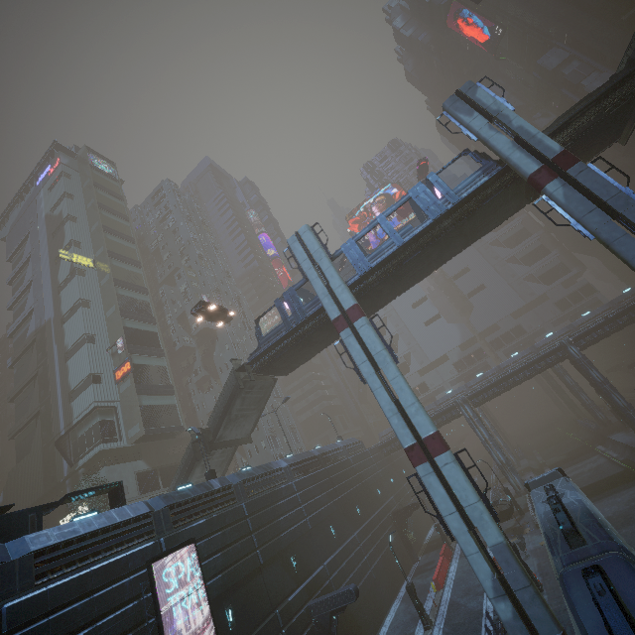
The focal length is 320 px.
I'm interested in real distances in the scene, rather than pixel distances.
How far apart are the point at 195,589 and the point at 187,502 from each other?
4.23 m

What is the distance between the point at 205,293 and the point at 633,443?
6500 cm

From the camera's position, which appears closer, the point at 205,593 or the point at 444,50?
the point at 205,593

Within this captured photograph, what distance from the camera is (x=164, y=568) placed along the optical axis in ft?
50.2

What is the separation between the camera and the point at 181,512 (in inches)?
714

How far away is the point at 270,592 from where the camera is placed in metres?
19.0

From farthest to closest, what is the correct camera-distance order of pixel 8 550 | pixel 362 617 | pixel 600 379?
pixel 600 379 > pixel 362 617 > pixel 8 550

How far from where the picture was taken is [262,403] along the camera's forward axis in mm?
30062

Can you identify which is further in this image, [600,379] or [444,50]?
[444,50]

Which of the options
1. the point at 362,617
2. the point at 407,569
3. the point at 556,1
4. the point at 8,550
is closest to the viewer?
the point at 8,550

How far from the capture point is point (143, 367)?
139ft

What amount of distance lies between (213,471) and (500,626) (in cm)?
1961

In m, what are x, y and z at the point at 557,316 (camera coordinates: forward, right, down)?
(70.69, 53.35, -0.33)

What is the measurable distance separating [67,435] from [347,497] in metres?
35.1

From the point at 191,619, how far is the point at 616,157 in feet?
252

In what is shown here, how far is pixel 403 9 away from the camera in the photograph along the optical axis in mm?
77562

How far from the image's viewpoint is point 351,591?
62.6 ft

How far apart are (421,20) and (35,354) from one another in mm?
96532

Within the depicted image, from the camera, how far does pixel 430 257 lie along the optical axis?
22.7m

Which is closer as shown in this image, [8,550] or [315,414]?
[8,550]

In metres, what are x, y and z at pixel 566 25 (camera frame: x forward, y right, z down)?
(45.09, 35.30, -41.50)

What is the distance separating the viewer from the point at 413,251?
2155cm

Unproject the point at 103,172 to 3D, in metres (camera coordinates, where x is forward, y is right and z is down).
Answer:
(62.22, -41.90, -28.48)
